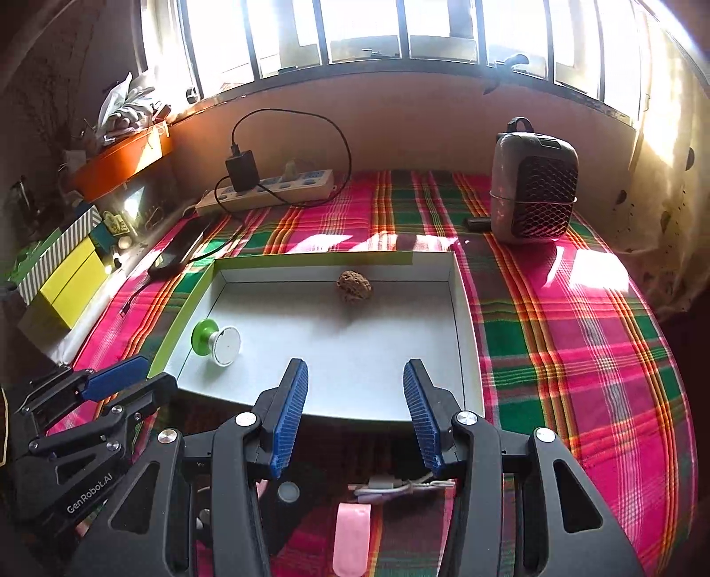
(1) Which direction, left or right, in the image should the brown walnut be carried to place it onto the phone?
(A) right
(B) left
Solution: B
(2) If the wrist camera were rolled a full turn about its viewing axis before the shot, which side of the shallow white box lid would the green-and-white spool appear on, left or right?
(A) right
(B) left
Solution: B
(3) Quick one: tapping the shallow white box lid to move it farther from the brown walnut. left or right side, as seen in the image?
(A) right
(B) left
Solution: B
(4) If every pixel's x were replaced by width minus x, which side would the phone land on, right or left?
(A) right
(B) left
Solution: A
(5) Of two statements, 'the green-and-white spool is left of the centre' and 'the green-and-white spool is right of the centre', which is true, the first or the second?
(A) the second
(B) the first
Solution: B
